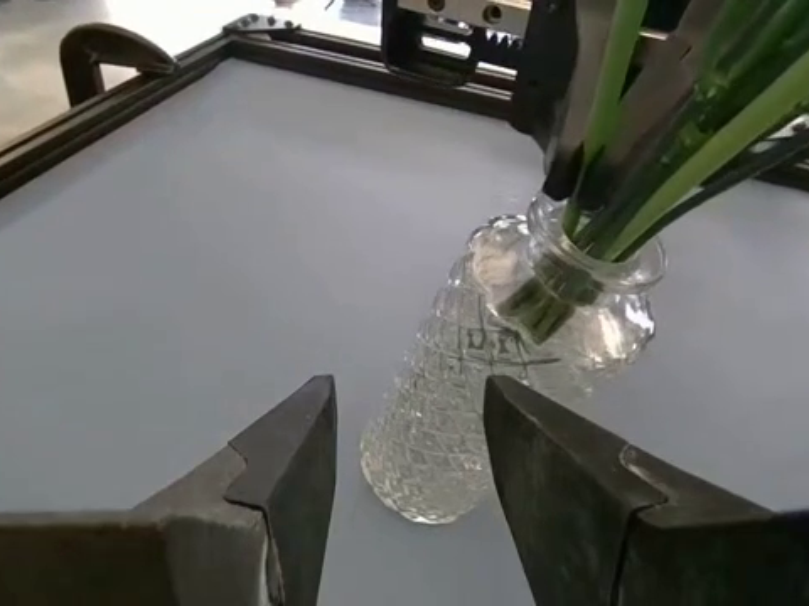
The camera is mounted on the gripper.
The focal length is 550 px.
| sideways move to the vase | right: 1.5 inches |
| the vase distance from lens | 4.2 inches |
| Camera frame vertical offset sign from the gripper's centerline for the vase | up |
